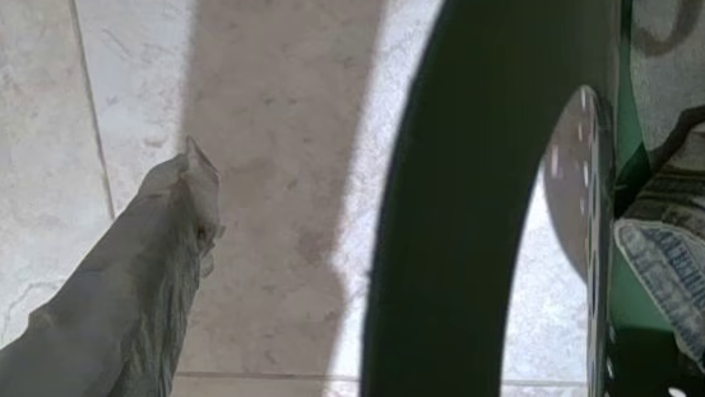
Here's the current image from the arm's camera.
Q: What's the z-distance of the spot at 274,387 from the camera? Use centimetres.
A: 49.7 cm
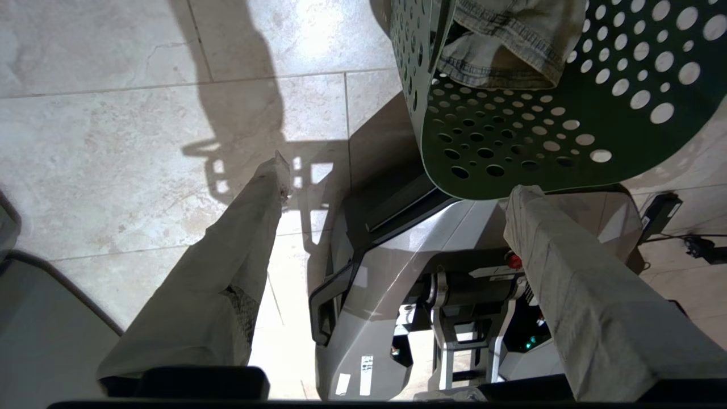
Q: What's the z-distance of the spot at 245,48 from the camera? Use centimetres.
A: 54.6 cm
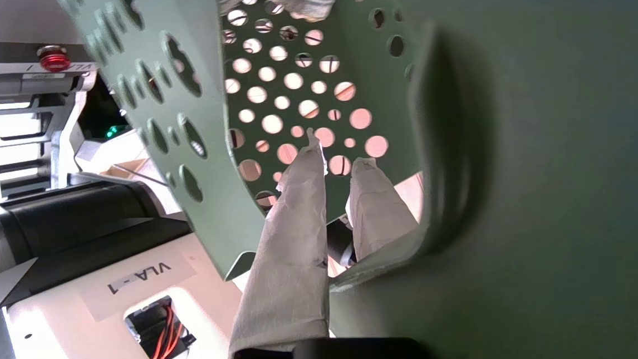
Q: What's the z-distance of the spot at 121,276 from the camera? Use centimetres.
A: 38.6 cm
